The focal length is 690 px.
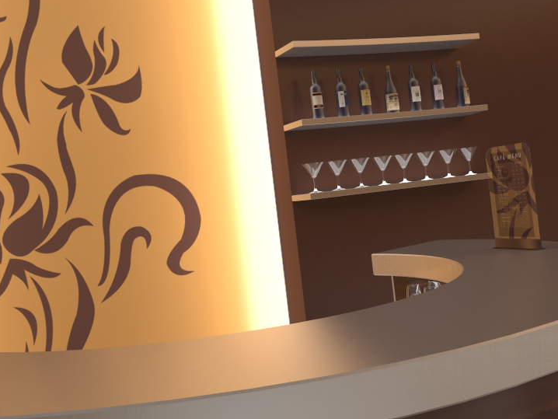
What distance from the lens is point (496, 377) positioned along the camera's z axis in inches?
52.2

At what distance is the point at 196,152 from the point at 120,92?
0.64 meters

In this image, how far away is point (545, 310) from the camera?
154 cm

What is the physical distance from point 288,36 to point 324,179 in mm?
891

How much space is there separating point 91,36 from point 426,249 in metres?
2.52

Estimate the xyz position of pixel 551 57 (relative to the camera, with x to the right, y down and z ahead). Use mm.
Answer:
(1827, -1023, 4660)

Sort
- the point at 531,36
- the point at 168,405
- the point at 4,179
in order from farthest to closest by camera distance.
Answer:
the point at 531,36 → the point at 4,179 → the point at 168,405

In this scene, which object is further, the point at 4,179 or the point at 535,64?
the point at 535,64

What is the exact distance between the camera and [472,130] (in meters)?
4.55

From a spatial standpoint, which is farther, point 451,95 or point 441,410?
point 451,95

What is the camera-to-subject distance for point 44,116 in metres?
4.12

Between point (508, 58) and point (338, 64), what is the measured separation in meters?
1.21

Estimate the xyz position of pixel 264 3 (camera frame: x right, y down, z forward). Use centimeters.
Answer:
(-9, -125, 416)

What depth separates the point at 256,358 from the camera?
139 cm

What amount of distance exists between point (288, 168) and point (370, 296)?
37.6 inches

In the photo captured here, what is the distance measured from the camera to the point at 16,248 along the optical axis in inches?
158

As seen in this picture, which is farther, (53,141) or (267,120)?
(267,120)

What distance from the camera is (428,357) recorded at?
1.26 meters

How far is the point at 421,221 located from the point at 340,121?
0.93 m

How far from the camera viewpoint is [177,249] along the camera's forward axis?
4.54 m

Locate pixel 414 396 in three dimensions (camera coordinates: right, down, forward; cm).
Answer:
(24, 33, 125)

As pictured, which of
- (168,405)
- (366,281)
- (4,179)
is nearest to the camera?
(168,405)

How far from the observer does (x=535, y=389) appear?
1.46 metres
